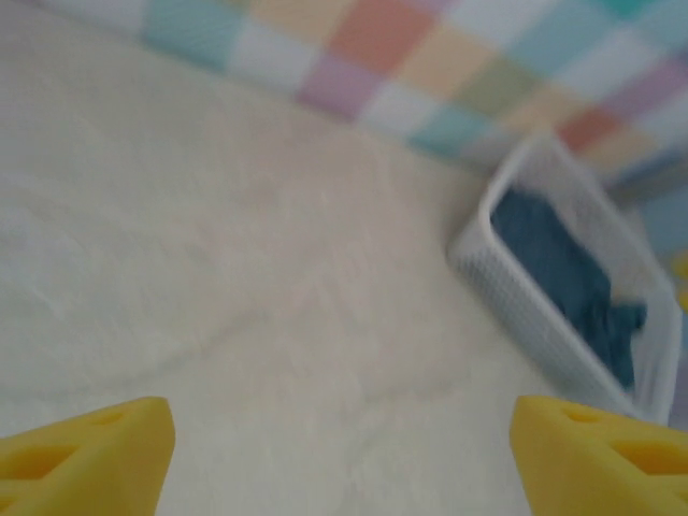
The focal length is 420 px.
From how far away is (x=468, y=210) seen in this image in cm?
61.4

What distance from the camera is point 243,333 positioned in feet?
1.262

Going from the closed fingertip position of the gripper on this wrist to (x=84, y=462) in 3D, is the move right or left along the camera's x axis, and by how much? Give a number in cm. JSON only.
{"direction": "left", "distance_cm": 4.0}

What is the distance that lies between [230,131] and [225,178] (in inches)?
2.33

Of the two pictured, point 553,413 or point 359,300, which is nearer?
point 553,413

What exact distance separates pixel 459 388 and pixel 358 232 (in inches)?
8.58

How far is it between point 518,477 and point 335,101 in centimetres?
50.6

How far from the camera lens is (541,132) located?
0.590 meters

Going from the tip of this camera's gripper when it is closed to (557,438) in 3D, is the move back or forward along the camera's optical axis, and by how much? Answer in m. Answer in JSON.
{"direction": "back", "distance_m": 0.017}

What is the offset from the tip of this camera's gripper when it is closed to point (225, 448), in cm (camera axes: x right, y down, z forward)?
(-9.4, 12.1, 25.3)

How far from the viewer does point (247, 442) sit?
35.6cm

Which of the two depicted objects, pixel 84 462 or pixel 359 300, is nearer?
pixel 84 462

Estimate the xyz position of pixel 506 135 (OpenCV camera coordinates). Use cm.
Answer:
(24.2, -17.7, 60.1)

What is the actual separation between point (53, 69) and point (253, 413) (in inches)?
14.00

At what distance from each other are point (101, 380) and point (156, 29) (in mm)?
344

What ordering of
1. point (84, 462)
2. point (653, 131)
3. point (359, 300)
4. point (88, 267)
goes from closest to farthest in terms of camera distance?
point (84, 462), point (88, 267), point (359, 300), point (653, 131)

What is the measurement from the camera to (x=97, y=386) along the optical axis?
314mm

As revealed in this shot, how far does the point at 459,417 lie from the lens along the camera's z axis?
0.480 meters

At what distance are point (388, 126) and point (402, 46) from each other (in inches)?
4.99

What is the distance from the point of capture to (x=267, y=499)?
0.348 meters

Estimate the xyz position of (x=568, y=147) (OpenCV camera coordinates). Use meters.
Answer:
(0.349, -0.169, 0.634)

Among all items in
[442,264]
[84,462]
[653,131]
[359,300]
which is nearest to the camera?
[84,462]

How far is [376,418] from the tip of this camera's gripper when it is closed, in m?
0.357

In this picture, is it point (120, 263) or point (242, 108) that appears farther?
point (242, 108)

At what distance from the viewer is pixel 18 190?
33.0 cm

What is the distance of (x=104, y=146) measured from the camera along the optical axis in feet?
1.234

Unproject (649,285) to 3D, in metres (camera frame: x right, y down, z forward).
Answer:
(0.495, 0.041, 0.663)
